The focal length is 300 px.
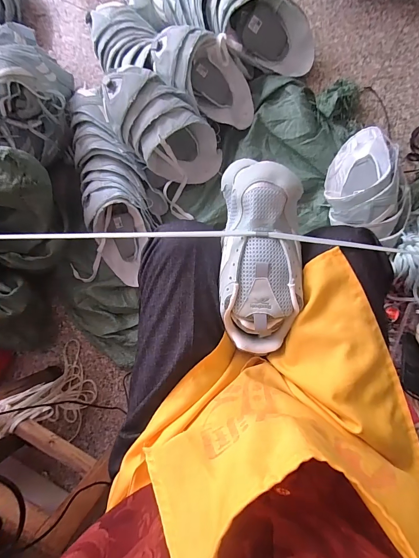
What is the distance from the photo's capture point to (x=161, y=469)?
0.259 meters

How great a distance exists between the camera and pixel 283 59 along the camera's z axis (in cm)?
79.0

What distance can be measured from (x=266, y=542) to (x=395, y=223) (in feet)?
2.137

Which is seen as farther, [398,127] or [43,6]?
[43,6]

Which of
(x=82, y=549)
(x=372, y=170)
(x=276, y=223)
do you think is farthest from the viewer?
(x=372, y=170)

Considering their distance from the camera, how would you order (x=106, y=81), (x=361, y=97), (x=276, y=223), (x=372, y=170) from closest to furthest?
1. (x=276, y=223)
2. (x=106, y=81)
3. (x=372, y=170)
4. (x=361, y=97)

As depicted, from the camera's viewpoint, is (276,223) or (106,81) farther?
(106,81)

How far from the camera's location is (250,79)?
2.642 ft

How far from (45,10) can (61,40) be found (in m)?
0.119

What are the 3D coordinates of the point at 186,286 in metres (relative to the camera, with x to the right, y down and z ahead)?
(-0.029, 0.011, 0.393)

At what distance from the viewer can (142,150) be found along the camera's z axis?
701 mm

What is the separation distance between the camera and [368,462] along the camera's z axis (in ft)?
0.832

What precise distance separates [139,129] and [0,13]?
624 mm

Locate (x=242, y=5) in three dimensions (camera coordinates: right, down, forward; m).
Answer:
(0.077, -0.630, 0.701)

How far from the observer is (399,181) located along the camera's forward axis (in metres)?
0.647

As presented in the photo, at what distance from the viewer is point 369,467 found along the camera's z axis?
24.9cm

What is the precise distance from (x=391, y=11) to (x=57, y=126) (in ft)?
3.056

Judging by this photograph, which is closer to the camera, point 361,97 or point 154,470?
point 154,470

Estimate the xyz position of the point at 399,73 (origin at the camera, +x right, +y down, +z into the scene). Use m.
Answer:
(0.499, -0.538, 0.782)

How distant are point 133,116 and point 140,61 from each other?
0.552ft

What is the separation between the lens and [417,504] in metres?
0.223

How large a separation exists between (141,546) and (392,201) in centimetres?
70.1

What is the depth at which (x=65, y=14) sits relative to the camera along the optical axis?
92.3cm
